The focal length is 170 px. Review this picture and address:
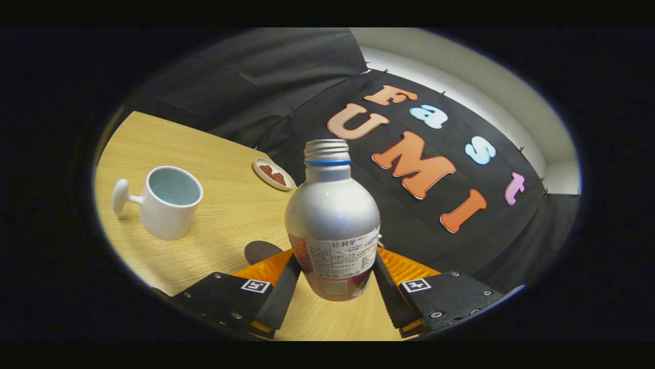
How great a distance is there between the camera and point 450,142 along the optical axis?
2.353ft

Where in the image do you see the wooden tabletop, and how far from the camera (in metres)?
[230,204], 0.329 metres

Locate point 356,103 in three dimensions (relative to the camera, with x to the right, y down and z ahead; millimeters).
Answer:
(153, -631, 913)

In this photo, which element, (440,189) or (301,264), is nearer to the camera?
(301,264)

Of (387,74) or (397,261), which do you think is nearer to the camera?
(397,261)

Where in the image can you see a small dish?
[274, 174]

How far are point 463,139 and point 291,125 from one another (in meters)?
1.063

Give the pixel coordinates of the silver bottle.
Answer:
(333, 225)

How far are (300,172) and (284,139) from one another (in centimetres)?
30.3

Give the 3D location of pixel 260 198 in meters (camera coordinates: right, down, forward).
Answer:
(-0.221, 0.024, 0.478)

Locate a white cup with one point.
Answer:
[168,202]

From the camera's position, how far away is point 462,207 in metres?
0.663

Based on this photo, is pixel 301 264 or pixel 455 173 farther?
pixel 455 173

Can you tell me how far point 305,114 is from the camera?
969 millimetres

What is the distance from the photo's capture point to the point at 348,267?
10.2 centimetres

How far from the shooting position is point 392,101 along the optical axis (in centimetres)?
84.1

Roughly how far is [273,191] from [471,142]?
106.1cm

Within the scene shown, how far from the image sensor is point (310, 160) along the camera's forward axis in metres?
0.098

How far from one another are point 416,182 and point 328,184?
79.2 cm

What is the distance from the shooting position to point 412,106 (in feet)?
2.623

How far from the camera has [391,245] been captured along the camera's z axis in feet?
2.559
